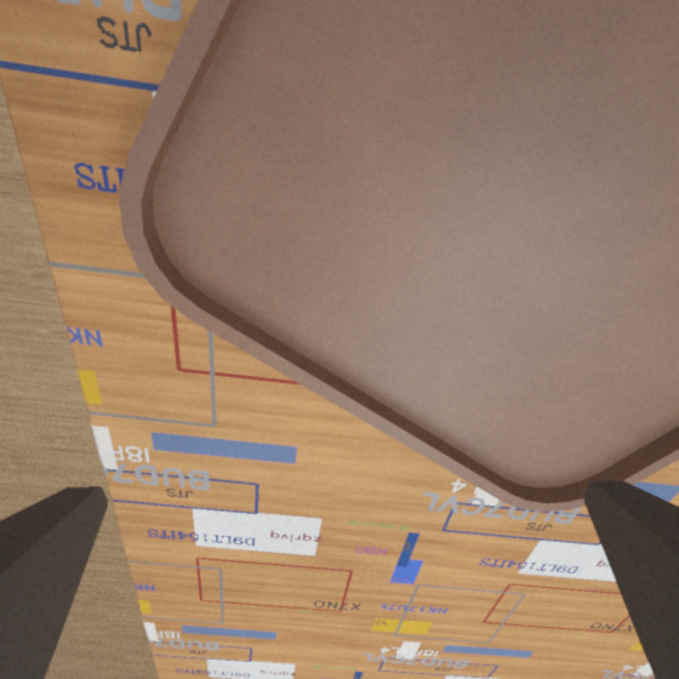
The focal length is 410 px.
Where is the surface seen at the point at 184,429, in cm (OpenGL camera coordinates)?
(-6.1, -3.6, -16.4)

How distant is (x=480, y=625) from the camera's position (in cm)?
25.0

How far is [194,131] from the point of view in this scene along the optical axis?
0.338 ft

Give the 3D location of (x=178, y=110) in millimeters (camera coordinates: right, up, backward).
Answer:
(-37, 52, -95)

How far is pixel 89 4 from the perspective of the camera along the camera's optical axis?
0.092m

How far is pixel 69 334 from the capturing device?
0.459 ft

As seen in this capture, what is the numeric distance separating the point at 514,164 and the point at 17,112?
126 millimetres

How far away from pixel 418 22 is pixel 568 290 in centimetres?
8.3

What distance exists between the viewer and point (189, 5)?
9.2cm

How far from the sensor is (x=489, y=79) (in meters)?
0.096

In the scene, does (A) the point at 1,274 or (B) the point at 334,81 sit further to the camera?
(A) the point at 1,274

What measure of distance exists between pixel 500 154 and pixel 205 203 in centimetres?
7.8

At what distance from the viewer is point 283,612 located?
0.244m

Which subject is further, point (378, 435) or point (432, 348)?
point (378, 435)

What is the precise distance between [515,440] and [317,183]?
0.121 meters

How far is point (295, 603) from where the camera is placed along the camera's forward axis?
0.238 m

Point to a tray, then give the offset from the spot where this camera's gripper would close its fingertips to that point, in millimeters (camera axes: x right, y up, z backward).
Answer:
(434, 222), offset (25, 66, -24)

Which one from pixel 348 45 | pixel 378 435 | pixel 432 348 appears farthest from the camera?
pixel 378 435
